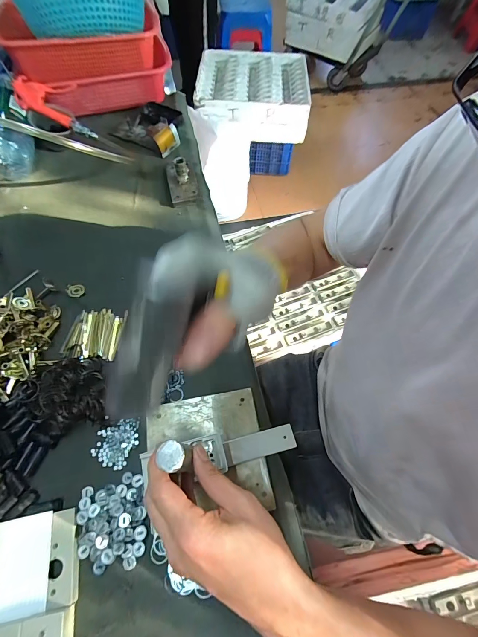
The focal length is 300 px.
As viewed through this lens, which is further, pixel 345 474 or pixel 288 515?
pixel 345 474

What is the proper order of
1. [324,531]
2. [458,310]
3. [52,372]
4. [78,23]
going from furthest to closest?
1. [78,23]
2. [324,531]
3. [52,372]
4. [458,310]

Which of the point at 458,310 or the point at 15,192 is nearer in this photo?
the point at 458,310

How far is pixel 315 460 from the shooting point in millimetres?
487

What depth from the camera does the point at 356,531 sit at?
0.477 meters

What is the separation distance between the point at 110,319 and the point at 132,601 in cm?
36.4

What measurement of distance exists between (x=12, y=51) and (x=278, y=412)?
0.900 m

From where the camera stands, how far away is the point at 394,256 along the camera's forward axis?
31.9 cm

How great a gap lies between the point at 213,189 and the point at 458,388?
56.20 inches

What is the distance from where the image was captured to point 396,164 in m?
0.290

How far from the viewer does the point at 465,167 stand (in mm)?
237

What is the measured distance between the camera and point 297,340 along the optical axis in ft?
3.035

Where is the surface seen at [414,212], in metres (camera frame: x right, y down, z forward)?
(0.161, -0.097, 0.280)

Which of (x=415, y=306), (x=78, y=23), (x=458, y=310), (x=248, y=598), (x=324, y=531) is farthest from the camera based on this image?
(x=78, y=23)

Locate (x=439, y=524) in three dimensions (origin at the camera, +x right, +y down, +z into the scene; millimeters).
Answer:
(254, 260, 385)

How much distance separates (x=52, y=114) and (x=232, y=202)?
0.990 meters

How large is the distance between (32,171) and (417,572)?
1.124m

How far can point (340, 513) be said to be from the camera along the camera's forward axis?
0.476 meters

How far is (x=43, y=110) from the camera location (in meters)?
0.661

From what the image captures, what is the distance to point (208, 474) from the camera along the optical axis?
275mm

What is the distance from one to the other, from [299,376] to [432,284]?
333 mm

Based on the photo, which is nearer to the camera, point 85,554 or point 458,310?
point 458,310

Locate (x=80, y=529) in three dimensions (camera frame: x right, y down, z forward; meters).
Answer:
(-0.192, 0.257, 0.370)
